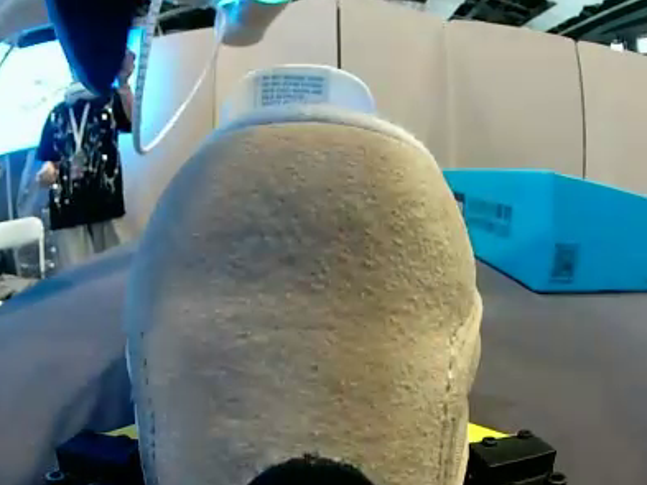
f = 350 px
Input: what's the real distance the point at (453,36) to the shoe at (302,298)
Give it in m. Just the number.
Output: 2.13
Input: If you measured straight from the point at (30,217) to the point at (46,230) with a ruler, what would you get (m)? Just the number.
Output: 0.16
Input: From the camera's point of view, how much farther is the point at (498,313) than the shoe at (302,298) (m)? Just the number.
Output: 0.23
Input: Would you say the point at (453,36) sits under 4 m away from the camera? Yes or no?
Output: yes
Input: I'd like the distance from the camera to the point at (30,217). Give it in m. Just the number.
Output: 1.42
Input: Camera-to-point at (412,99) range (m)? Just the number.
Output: 1.66
